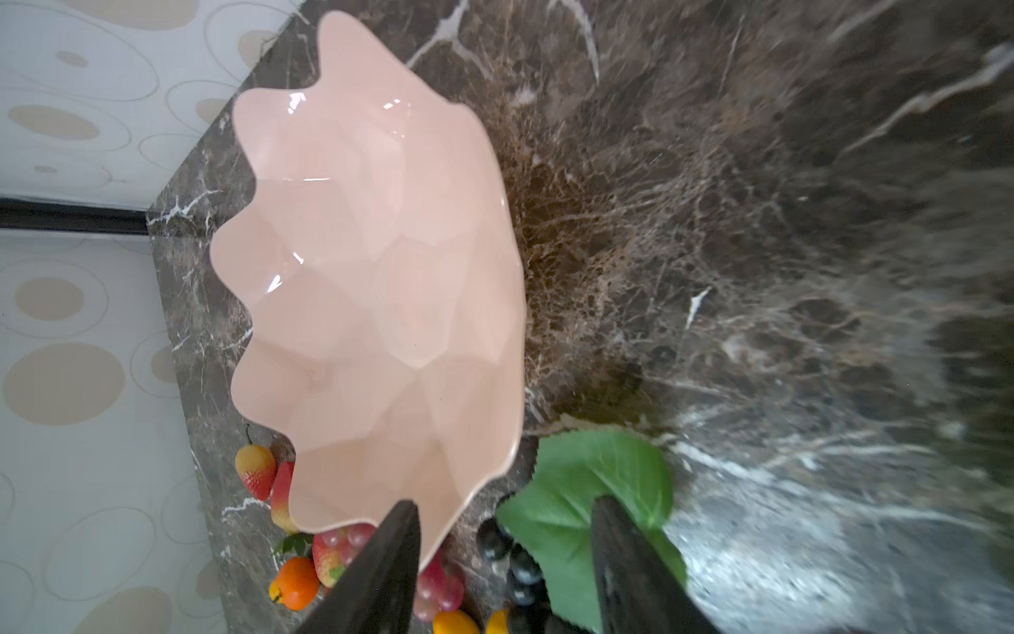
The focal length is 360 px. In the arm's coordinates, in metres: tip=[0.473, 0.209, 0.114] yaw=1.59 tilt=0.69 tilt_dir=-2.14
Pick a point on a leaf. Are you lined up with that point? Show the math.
Leaf: at (597, 463)
Going straight down, the gripper lands at: (614, 405)
Error right in the picture ≈ 0.003 m
Error up in the picture ≈ -0.015 m
Picture right, in the arm's axes = (cos(yaw), sin(yaw)) = (cos(1.59), sin(1.59)) = (-0.019, 1.000)
Picture up, in the arm's axes = (-sin(yaw), cos(yaw)) = (-1.000, -0.019)
Move = error right · picture right + error up · picture up = 0.003 · (-0.019, 1.000) + (-0.015) · (-1.000, -0.019) = (0.015, 0.003) m
Target = tip + move = (0.473, 0.209) + (0.015, 0.003) = (0.488, 0.212) m
Distance to move = √(0.015² + 0.003²) = 0.015 m
Lined up (within 0.02 m)? 0.015 < 0.02, so yes
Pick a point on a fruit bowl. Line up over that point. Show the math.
Fruit bowl: at (367, 260)
Going straight down, the gripper lands at: (614, 405)
Error right in the picture ≈ -0.172 m
Error up in the picture ≈ 0.067 m
Picture right, in the arm's axes = (cos(yaw), sin(yaw)) = (cos(1.59), sin(1.59)) = (-0.019, 1.000)
Picture up, in the arm's axes = (-sin(yaw), cos(yaw)) = (-1.000, -0.019)
Move = error right · picture right + error up · picture up = -0.172 · (-0.019, 1.000) + 0.067 · (-1.000, -0.019) = (-0.064, -0.173) m
Target = tip + move = (0.473, 0.209) + (-0.064, -0.173) = (0.409, 0.036) m
Distance to move = √((-0.064)² + (-0.173)²) = 0.184 m
Lined up before the move (within 0.02 m)? 0.184 ≥ 0.02, so no
